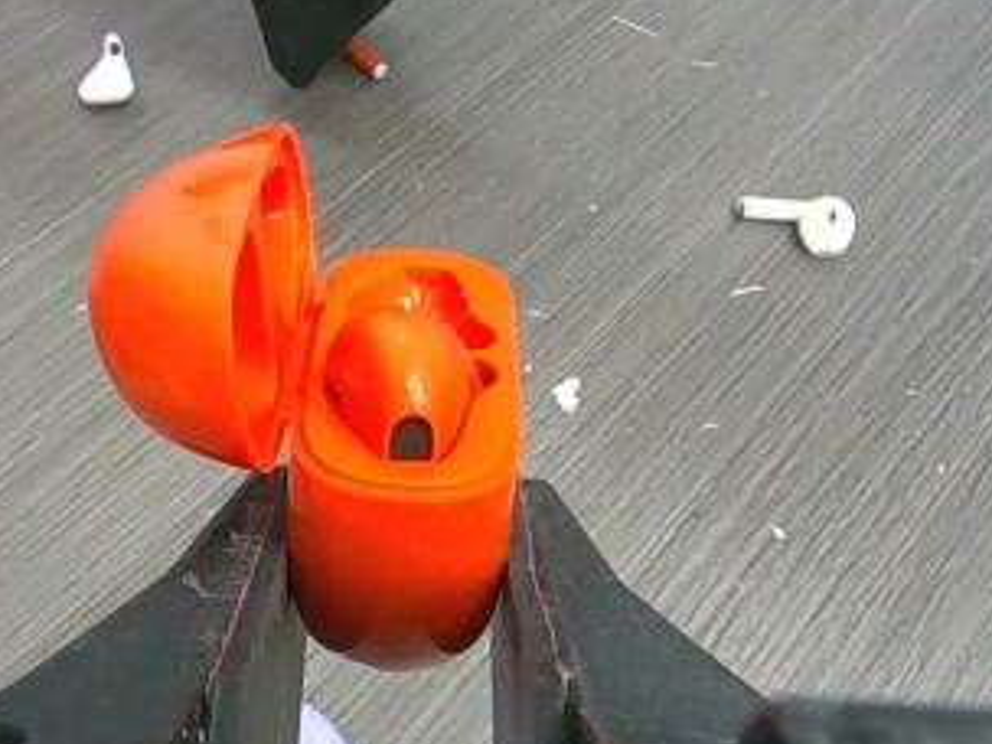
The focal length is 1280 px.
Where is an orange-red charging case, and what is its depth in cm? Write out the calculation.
Pixel: (373, 367)
Endpoints: (177, 167), (500, 569)
Apparent size = sqrt((500 - 177)**2 + (569 - 167)**2) = 516 px
Physical size ~ 4.6 cm
Depth = focal length * physical size / apparent size = 1280 * 4.6 / 516 = 11.4 cm
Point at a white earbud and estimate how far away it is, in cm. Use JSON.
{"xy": [112, 86], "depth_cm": 38.3}
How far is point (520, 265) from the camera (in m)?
0.36
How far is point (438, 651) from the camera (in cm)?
11.9
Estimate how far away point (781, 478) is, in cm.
32.1
